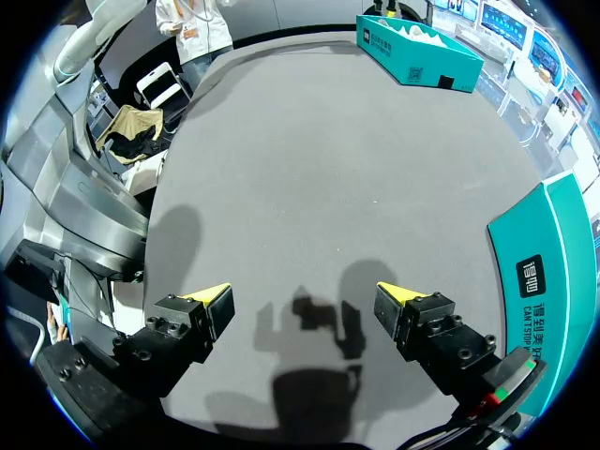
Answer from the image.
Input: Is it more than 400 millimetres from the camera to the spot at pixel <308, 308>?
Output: Nope
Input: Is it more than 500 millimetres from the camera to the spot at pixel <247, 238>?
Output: Nope
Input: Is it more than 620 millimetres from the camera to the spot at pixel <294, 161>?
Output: Nope
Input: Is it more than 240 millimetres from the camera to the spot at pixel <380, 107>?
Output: Yep
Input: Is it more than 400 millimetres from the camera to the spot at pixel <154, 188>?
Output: Yep
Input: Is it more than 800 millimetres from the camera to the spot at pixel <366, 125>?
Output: Nope
